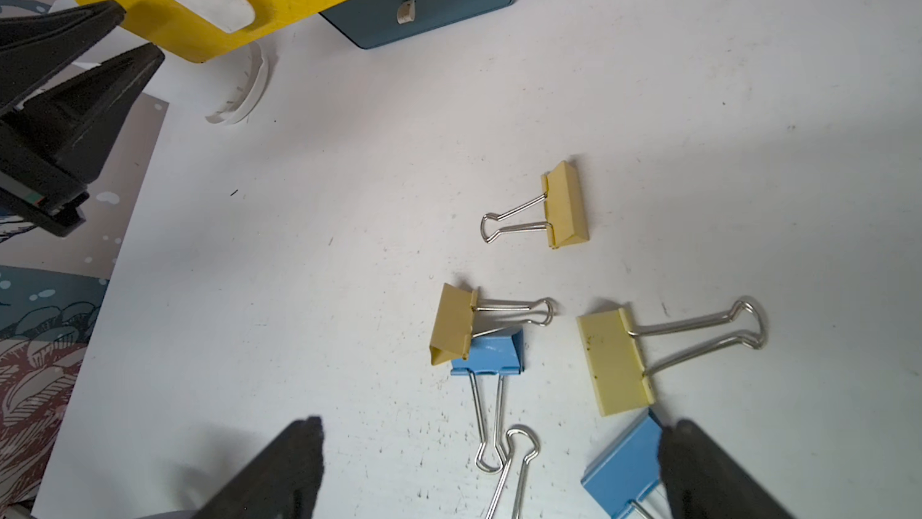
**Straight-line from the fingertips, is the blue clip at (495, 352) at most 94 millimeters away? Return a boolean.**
false

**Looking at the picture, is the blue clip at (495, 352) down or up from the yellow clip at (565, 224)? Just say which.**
down

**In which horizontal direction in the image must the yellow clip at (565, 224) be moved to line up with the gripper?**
left

